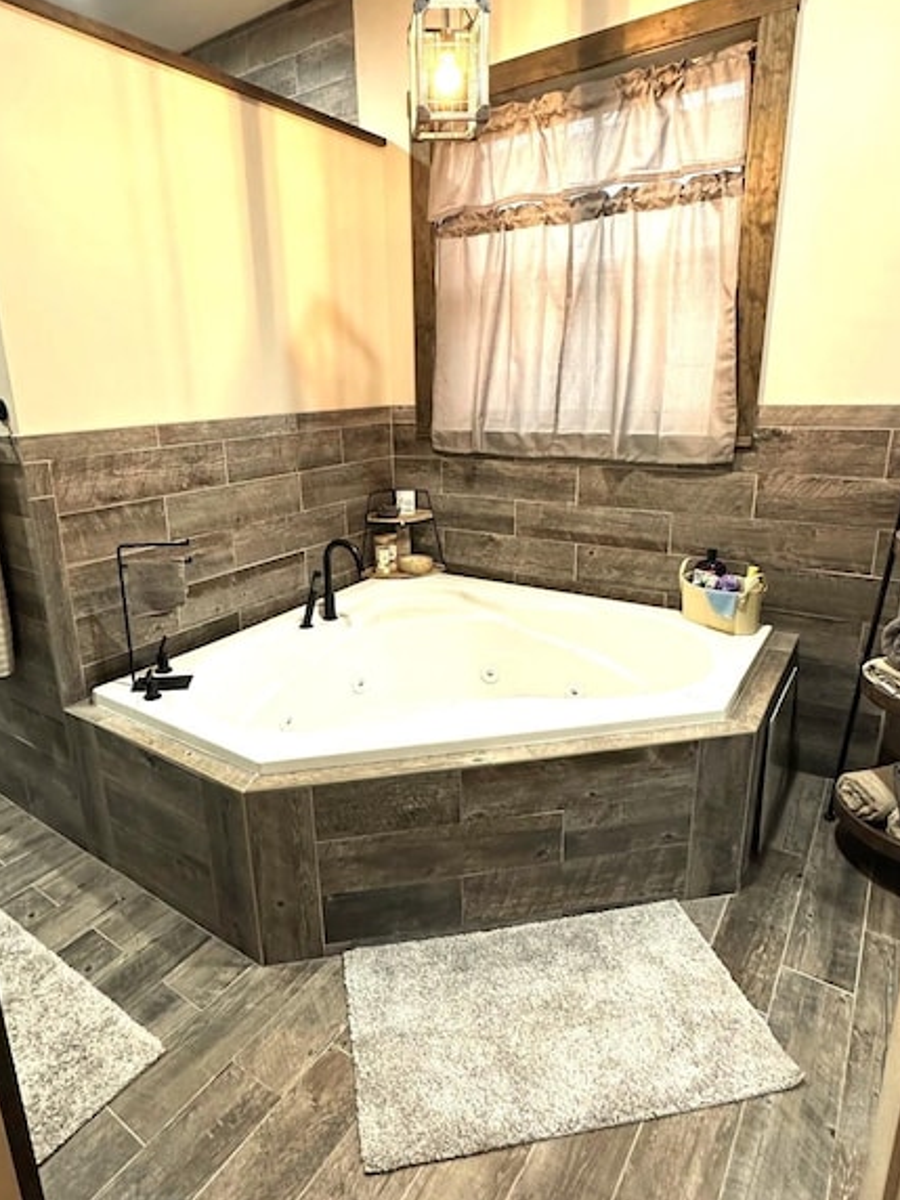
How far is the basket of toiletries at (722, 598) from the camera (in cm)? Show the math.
Edge pixels: (679, 593), (766, 593)
Physical size ≈ 30.0 cm
Apparent size = 766 - 679 = 87 px
Focal length ≈ 680 px
Depth = focal length * physical size / apparent size = 680 * 30.0 / 87 = 234.5 cm
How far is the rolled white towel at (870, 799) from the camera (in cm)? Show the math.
Edge pixels: (834, 797), (894, 797)
Physical size ≈ 17.7 cm
Apparent size = 894 - 834 = 60 px
Depth = focal length * physical size / apparent size = 680 * 17.7 / 60 = 200.6 cm
